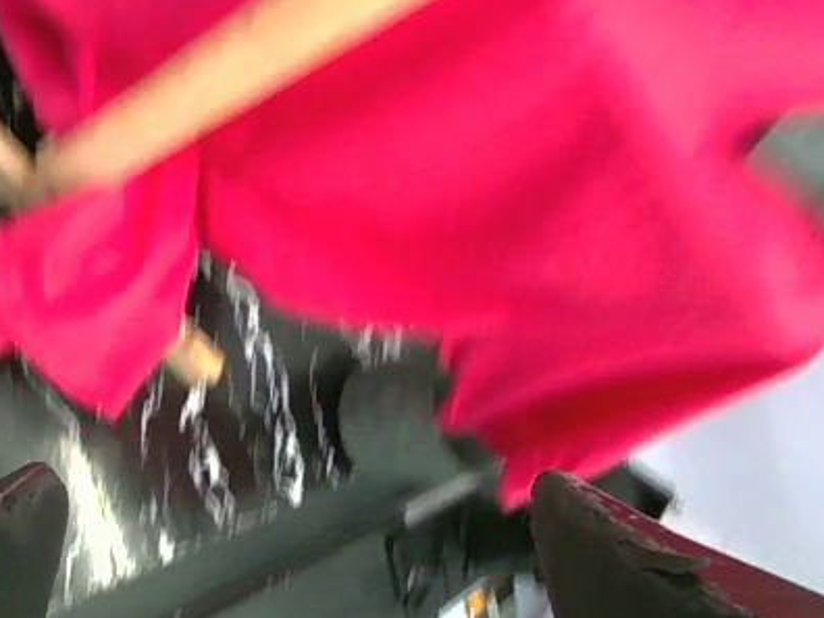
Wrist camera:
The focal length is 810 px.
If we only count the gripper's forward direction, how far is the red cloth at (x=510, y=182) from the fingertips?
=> About 8.0 in
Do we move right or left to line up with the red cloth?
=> Right
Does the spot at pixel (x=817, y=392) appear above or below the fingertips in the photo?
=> Above
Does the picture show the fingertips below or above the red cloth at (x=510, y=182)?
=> Below
